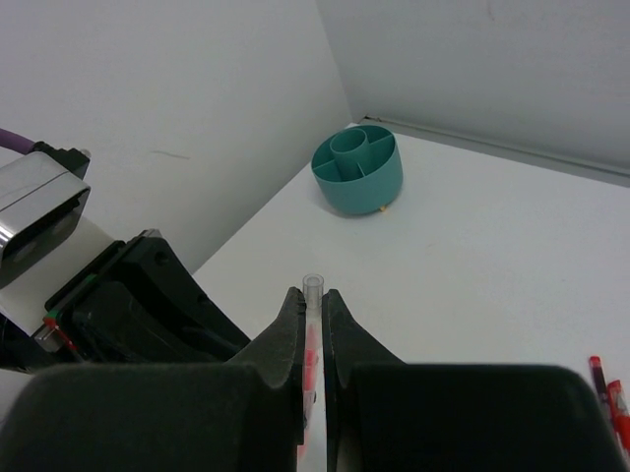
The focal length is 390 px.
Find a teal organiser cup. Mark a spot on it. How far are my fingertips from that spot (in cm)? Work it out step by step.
Where the fingertips would meet: at (314, 299), depth ≈ 14.9 cm
Teal organiser cup: at (355, 164), depth ≈ 62.6 cm
Ahead = object depth - fingertip depth = 62.6 - 14.9 = 47.7 cm
Right of the fingertips ≈ 6.0 cm
Down from the fingertips ≈ -14.3 cm
Distance = √(ahead² + right² + down²) = √(47.7² + 6.0² + (-14.3)²) = 50.2 cm
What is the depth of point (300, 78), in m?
0.848
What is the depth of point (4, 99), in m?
0.525
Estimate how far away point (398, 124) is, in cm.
86.0
